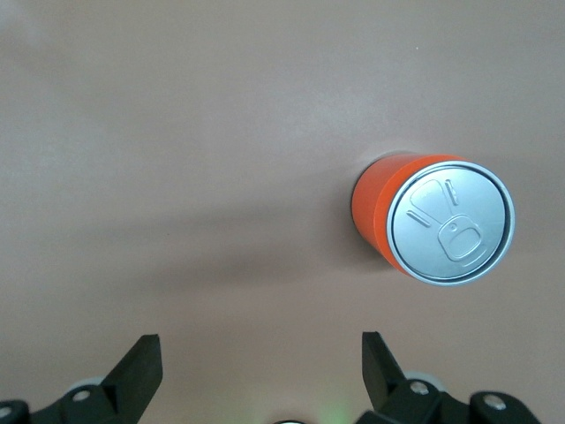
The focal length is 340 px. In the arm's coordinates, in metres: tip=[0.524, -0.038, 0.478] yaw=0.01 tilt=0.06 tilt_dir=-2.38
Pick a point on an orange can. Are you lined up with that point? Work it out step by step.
Orange can: pixel (433, 221)
Going straight down, the gripper lands at: (286, 205)
Error right in the image ≈ 0.192 m
Error up in the image ≈ 0.003 m
Image right, in the arm's axes = (cos(yaw), sin(yaw)) = (cos(0.01), sin(0.01)) = (1.000, 0.010)
Image up, in the arm's axes = (-sin(yaw), cos(yaw)) = (-0.010, 1.000)
Move = error right · image right + error up · image up = 0.192 · (1.000, 0.010) + 0.003 · (-0.010, 1.000) = (0.192, 0.005) m
Target = tip + move = (0.524, -0.038) + (0.192, 0.005) = (0.716, -0.033) m
Length of the move = √(0.192² + 0.005²) = 0.192 m
Lined up (within 0.02 m)? 0.192 ≥ 0.02, so no
